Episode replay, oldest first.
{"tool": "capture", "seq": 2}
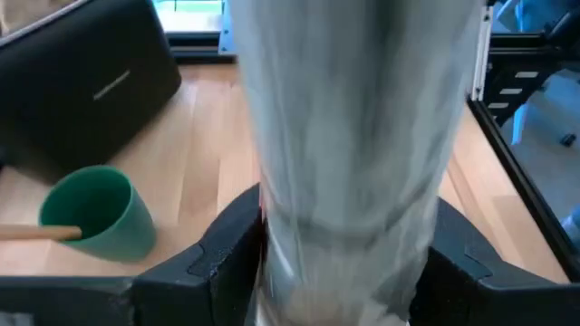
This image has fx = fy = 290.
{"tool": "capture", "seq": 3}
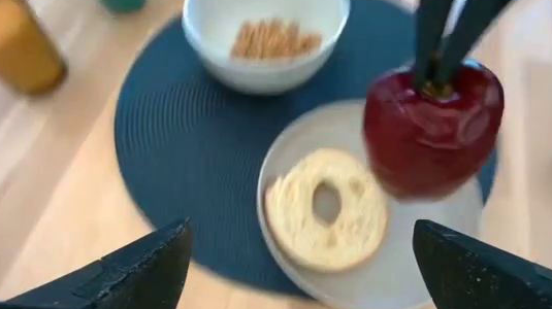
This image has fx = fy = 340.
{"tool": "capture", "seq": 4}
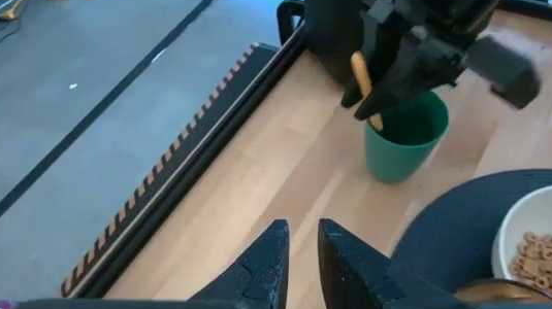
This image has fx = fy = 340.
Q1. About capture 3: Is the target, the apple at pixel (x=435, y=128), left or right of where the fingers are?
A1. right

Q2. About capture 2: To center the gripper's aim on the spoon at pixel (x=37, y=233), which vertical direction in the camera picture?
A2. down

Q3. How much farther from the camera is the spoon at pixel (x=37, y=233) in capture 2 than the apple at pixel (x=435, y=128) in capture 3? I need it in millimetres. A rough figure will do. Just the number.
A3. 60

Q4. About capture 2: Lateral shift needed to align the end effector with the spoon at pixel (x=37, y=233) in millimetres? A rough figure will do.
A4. left 206

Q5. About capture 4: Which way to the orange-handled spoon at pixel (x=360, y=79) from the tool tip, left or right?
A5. right

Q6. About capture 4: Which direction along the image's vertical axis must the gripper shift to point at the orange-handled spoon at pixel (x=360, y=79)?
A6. up

